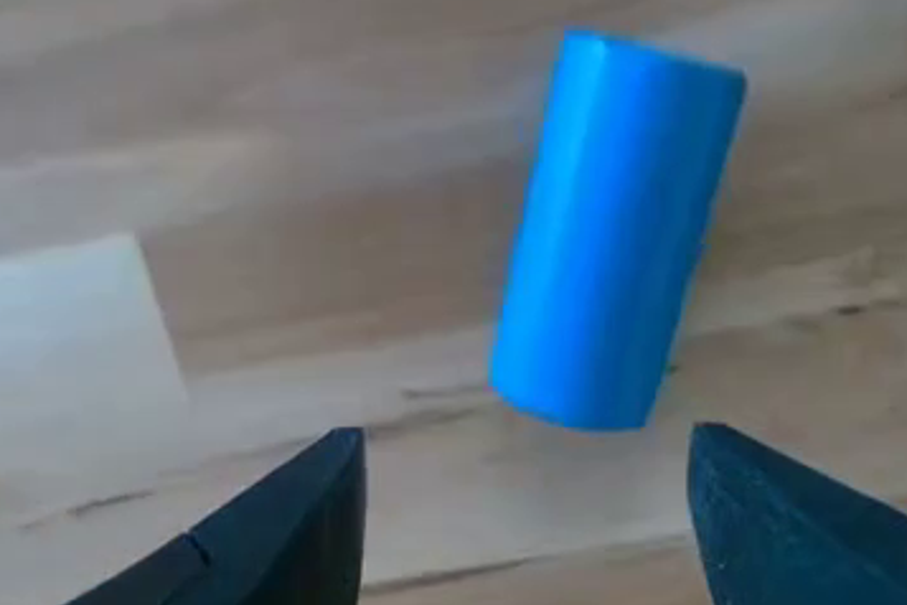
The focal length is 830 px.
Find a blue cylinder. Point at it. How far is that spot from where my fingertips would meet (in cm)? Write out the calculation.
Where the fingertips would meet: at (535, 459), depth ≈ 10.9 cm
Blue cylinder: at (618, 227), depth ≈ 13.2 cm
Forward = object depth - fingertip depth = 13.2 - 10.9 = 2.3 cm
Right of the fingertips ≈ 1.6 cm
Down from the fingertips ≈ -3.3 cm
Distance = √(forward² + right² + down²) = √(2.3² + 1.6² + (-3.3)²) = 4.3 cm
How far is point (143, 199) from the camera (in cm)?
16.0
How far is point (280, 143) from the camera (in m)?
0.155
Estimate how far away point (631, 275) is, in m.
0.133
